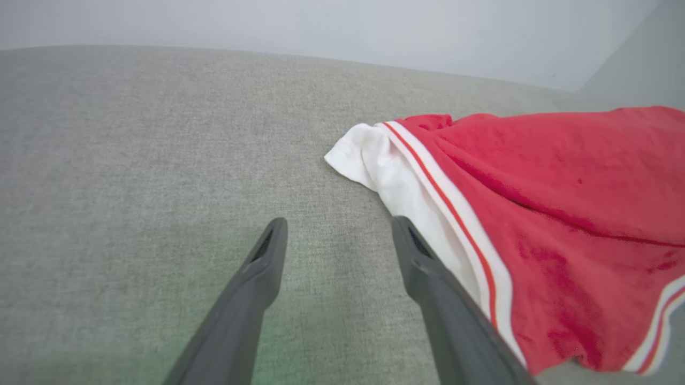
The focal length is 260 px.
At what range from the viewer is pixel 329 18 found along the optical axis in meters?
0.380

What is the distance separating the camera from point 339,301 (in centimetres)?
13.1

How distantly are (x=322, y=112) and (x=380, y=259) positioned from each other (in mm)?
133

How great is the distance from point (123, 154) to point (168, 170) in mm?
35

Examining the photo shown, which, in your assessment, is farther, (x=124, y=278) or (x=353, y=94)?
(x=353, y=94)

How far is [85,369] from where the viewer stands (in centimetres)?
10.1

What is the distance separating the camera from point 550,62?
0.510 m

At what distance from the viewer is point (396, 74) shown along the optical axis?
0.278 m

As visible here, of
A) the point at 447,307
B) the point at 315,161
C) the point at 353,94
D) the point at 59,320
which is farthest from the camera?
the point at 353,94

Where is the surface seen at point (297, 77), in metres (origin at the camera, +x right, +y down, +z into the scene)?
(-0.042, -0.103, 0.251)

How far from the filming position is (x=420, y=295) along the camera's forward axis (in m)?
0.078

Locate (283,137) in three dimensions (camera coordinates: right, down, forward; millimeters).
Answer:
(-42, -36, 195)

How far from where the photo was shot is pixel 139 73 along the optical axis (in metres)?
0.223

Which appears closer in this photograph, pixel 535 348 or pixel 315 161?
pixel 535 348

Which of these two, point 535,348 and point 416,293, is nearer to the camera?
point 416,293

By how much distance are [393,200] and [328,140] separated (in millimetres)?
75

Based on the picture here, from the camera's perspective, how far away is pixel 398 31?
1.362 feet

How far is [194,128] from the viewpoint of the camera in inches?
7.41

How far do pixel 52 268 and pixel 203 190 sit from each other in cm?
7.8

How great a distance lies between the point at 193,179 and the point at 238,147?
0.037 m

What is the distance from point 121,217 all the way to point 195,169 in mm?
46

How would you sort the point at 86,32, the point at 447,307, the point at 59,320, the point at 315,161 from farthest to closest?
the point at 86,32 > the point at 315,161 > the point at 59,320 > the point at 447,307

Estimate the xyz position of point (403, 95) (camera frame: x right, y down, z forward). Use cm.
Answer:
(6.0, -8.7, 25.4)
